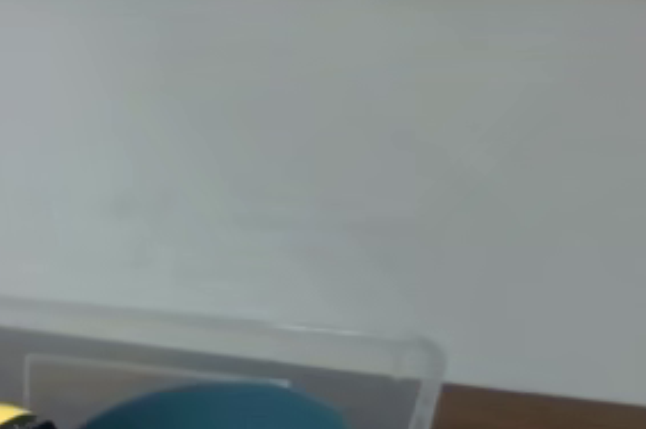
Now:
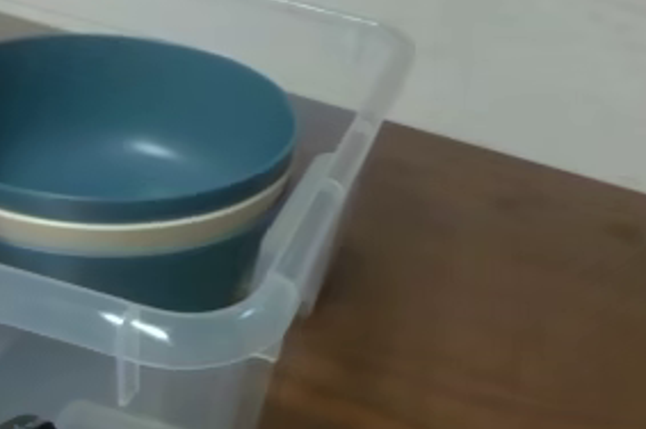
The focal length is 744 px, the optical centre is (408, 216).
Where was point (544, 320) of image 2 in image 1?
out of view
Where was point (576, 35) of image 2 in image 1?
[590, 285]
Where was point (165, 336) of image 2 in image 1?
out of view
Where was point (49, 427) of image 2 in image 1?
on the gripper
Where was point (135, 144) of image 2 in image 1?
out of view
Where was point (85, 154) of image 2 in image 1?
out of view
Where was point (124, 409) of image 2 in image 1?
out of view
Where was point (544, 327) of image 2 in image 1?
out of view
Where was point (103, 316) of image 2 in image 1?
out of view
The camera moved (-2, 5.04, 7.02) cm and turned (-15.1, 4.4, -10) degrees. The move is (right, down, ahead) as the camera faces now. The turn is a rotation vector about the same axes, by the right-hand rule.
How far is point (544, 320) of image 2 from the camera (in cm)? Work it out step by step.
Match in image 1: out of view, so can't triangulate
Depth by eye: about 43.4 cm
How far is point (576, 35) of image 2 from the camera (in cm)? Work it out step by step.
Match in image 1: (590, 285)
Lens distortion: small
Without the rotation = (590, 285) rotated by (15.1, -4.4, 10) degrees = (534, 114)
Shift in y = 114 - 35 = 79 px
Pixels from centre = 114 - 216 = -102 px
Depth = (focal length * move down - pixels from centre * move ahead) / shift = (744 * 5.04 - (-102) * 7.02) / 79 = (3749.76 - (-716.04)) / 79 = 4465.8 / 79 = 56.5 cm
